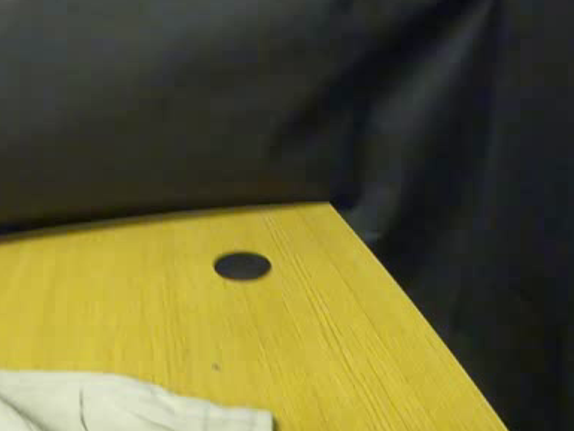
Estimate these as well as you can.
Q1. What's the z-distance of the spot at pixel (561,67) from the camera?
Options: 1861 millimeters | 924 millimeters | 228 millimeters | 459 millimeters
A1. 459 millimeters

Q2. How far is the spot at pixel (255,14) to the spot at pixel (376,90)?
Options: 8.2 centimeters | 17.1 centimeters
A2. 17.1 centimeters

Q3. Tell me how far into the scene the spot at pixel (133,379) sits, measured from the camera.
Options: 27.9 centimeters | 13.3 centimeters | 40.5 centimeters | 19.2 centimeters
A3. 27.9 centimeters

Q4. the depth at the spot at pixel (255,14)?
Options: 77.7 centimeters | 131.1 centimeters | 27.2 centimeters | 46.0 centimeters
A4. 46.0 centimeters

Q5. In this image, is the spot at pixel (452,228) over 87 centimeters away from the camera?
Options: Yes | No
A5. No

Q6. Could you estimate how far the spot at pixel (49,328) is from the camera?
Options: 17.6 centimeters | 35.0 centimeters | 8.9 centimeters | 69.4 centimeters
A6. 35.0 centimeters

